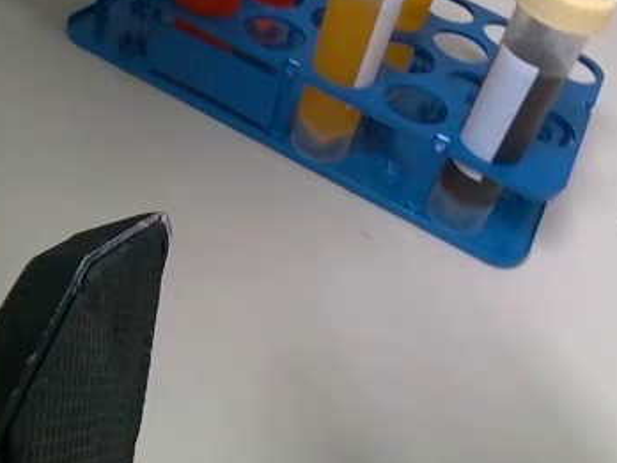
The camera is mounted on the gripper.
depth from camera for pixel column 243, row 180
Tell me briefly.
=> Somewhere near 299mm.
Of pixel column 11, row 357 and pixel column 126, row 31, which one is farther from the camera? Answer in a sentence.
=> Pixel column 126, row 31 is the farther one.
Tell me how far into the scene pixel column 312, row 242 sits, measured from the camera. Tell me briefly.
=> Around 283mm.
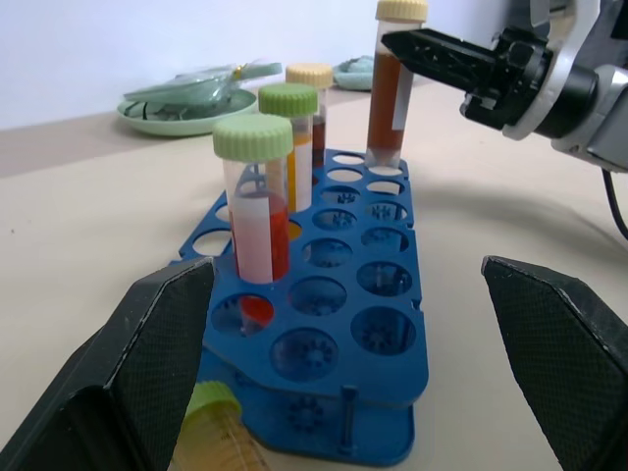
depth from camera for pixel column 244, row 81
Tell me briefly.
=> Somewhere near 548mm.
Of pixel column 535, row 235 and pixel column 526, row 278, which one is farther from the camera? Answer in a sentence.
=> Pixel column 535, row 235 is the farther one.
Tell me how far into the scene pixel column 386, row 247 sits, measured from the camera. Tell me briefly.
=> Around 225mm.
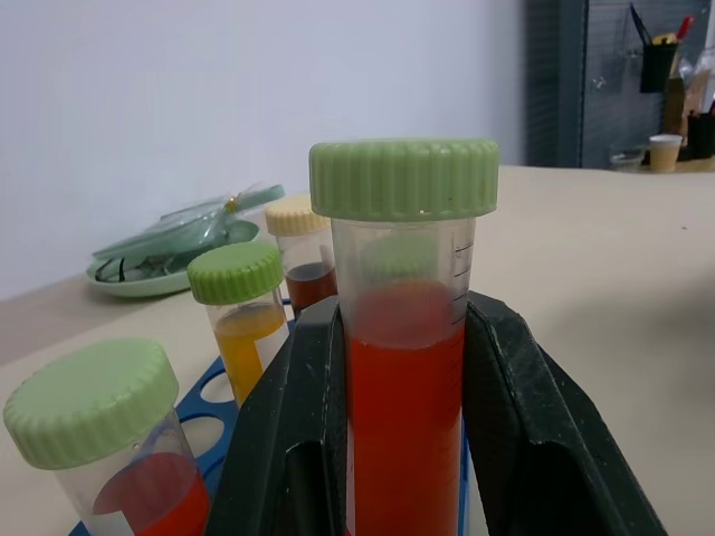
depth from camera for pixel column 172, row 258
Tell me briefly.
=> Somewhere near 469mm.
Of pixel column 39, row 383 and pixel column 425, row 159, which one is farther from the camera? Answer in a sentence.
=> Pixel column 39, row 383 is the farther one.
Tell me how far into the scene pixel column 379, row 459 sits, measured from the camera. Tell me briefly.
=> Around 89mm.
